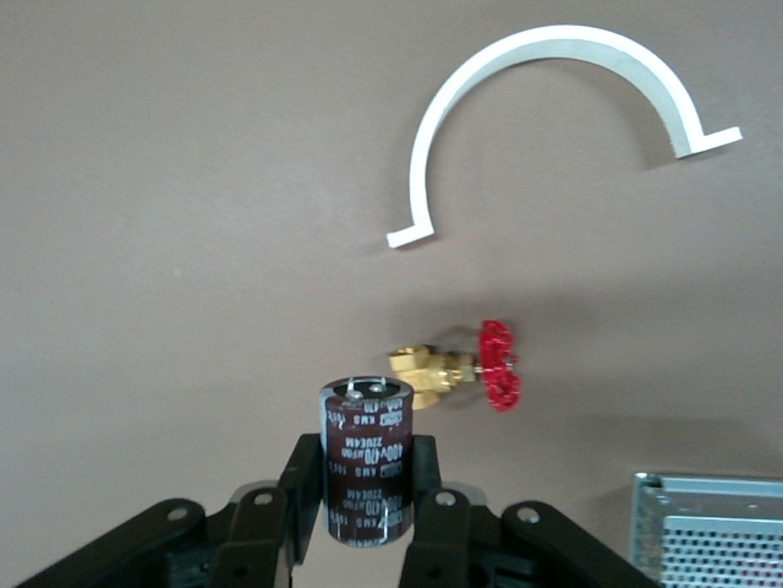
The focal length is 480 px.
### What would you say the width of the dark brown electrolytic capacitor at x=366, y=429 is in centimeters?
2.7

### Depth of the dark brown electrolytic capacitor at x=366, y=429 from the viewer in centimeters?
13.6

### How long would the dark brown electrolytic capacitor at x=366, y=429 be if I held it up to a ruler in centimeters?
5.1

